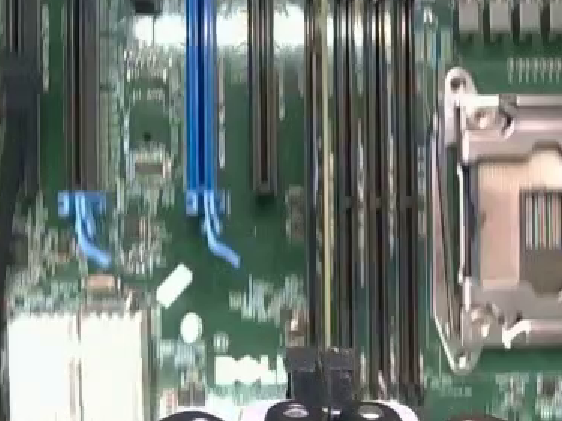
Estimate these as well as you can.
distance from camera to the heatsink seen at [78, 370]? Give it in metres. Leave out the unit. 0.196
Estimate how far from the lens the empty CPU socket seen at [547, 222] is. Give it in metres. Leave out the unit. 0.201
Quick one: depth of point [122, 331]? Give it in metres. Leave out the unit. 0.197
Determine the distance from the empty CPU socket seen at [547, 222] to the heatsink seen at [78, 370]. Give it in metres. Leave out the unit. 0.166
